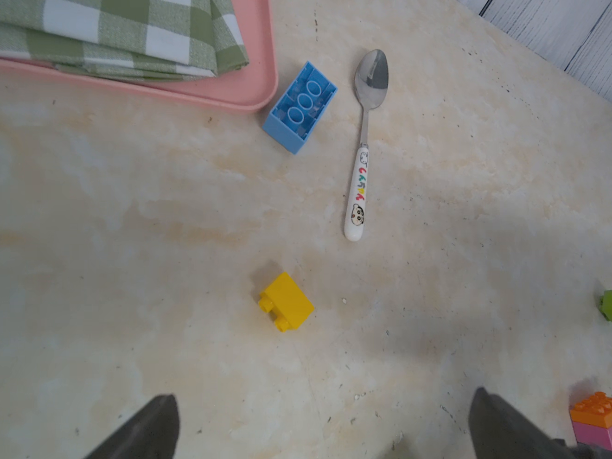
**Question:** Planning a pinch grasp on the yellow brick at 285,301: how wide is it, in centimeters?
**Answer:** 3.2 centimeters.

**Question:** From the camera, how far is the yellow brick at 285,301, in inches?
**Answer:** 8.0 inches.

